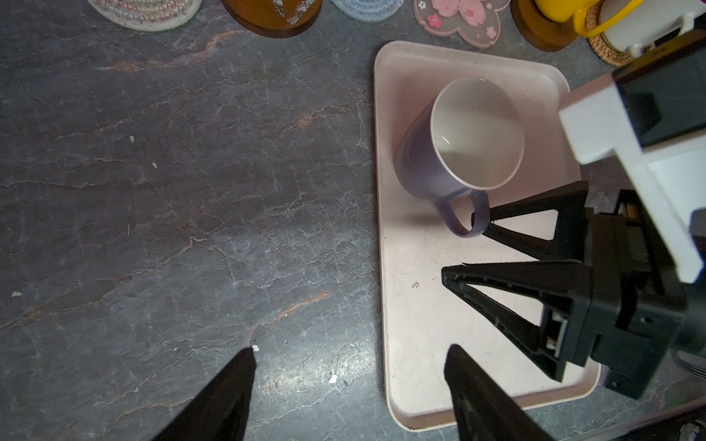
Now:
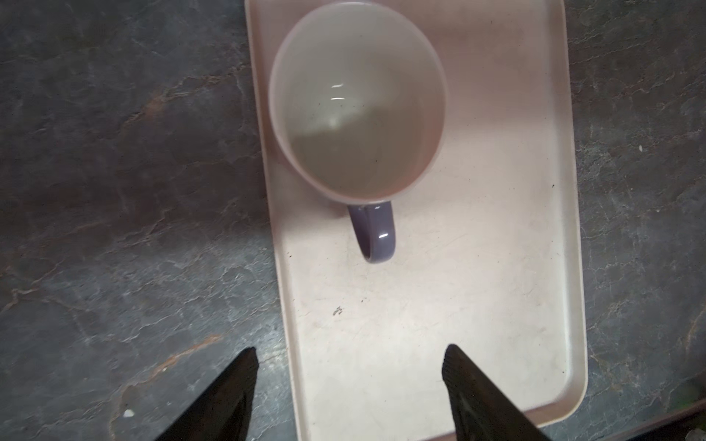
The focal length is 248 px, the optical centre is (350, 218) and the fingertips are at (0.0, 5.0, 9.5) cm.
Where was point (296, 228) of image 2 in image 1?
[390, 218]
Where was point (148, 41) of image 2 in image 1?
[305, 80]
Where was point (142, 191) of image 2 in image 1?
[289, 178]
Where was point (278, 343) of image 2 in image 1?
[370, 305]
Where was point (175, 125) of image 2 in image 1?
[315, 135]
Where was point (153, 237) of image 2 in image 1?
[292, 211]
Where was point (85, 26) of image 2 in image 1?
[268, 66]
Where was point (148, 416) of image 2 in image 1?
[268, 353]
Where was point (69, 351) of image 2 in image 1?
[220, 290]
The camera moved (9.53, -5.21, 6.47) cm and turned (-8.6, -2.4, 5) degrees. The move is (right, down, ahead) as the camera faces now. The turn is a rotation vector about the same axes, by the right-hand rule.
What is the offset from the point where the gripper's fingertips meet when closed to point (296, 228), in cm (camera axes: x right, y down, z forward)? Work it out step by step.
Match in image 1: (390, 218)
Lens distortion: small
Corrected for the turn = (390, 218) rotated by (8.6, 2.4, -5) degrees = (400, 176)
Disparity in x = 400 - 296 = 104 px
Pixels from centre = 400 - 350 = 50 px
Depth = (focal length × move right - pixels from centre × move ahead) / disparity = (248 × 9.53 - 50 × 6.47) / 104 = (2363.44 - 323.5) / 104 = 2039.94 / 104 = 19.6 cm
Right of the camera = (x - centre x) × depth / focal length = (296 - 350) × 19.6 / 248 = -4.3 cm
Down from the camera = (y - centre y) × depth / focal length = (228 - 218) × 19.6 / 248 = 0.8 cm
Offset = (right, down, depth) - fingertips = (-4.3, 0.8, 19.6) - (0.0, 5.0, 9.5) = (-4.3, -4.2, 10.1) cm
Between the fingers? no
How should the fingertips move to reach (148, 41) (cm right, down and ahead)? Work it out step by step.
Match in image 1: (305, 80)
Lens distortion: small
Corrected for the turn = (305, 80) rotated by (8.6, 2.4, -5) degrees = (297, 33)
Disparity in x = 297 - 148 = 149 px
Pixels from centre = 297 - 350 = -53 px
Depth = (focal length × move right - pixels from centre × move ahead) / disparity = (248 × 9.53 - (-53) × 6.47) / 149 = (2363.44 - (-342.91)) / 149 = 2706.35 / 149 = 18.2 cm
Right of the camera ≈ -14.9 cm
Down from the camera ≈ -12.3 cm
Offset = (right, down, depth) - fingertips = (-14.9, -12.3, 18.2) - (0.0, 5.0, 9.5) = (-14.9, -17.3, 8.7) cm
Between the fingers? no
